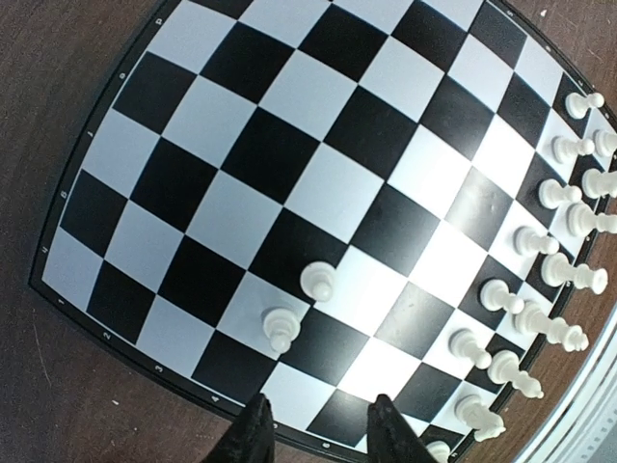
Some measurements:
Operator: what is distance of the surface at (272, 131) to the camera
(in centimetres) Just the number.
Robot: 13.0
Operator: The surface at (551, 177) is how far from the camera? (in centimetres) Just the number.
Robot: 14.5
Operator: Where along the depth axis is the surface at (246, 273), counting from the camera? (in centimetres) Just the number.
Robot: 13.7
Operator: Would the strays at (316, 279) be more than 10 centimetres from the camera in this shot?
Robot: Yes.
